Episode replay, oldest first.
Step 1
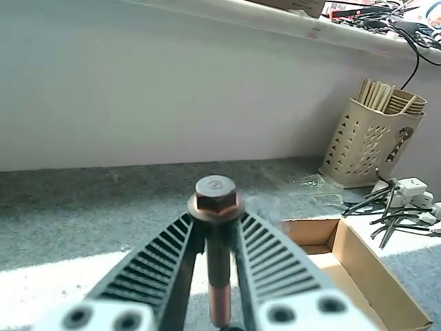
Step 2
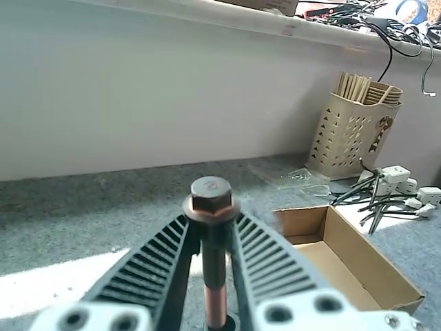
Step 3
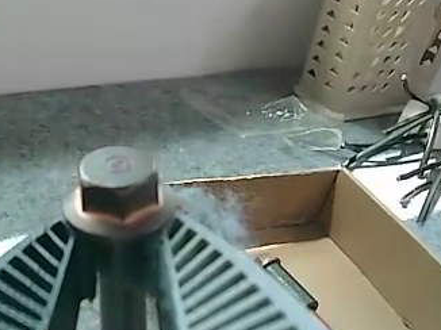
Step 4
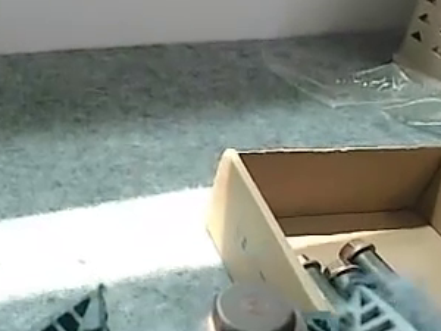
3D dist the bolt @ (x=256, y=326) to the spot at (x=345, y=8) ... 54.8 cm
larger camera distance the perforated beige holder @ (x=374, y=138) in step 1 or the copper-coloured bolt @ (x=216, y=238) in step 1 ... the perforated beige holder
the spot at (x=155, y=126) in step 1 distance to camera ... 48.7 cm
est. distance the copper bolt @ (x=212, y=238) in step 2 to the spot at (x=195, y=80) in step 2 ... 41.2 cm
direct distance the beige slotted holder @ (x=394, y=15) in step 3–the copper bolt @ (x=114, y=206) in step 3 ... 53.2 cm
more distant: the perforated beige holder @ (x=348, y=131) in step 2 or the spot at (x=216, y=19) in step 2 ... the perforated beige holder @ (x=348, y=131) in step 2
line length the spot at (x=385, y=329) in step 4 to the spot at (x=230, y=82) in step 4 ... 42.3 cm
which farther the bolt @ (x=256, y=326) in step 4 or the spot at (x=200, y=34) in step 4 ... the spot at (x=200, y=34) in step 4
